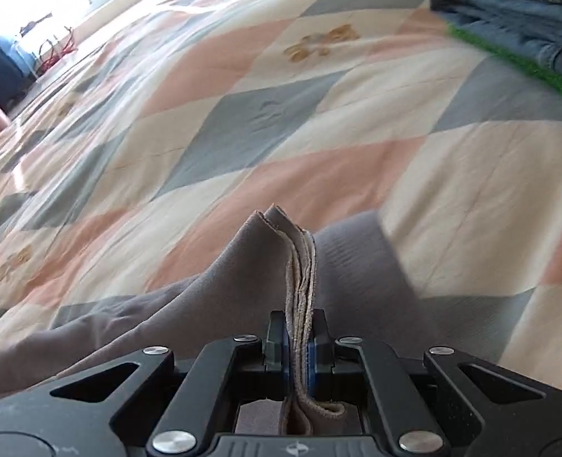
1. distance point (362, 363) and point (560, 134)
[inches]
9.3 in
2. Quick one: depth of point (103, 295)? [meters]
0.332 m
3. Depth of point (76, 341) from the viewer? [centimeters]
26.8 cm
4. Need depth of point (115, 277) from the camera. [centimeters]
34.1 cm
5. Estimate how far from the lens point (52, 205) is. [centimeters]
52.2 cm
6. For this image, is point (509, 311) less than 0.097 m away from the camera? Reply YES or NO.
NO
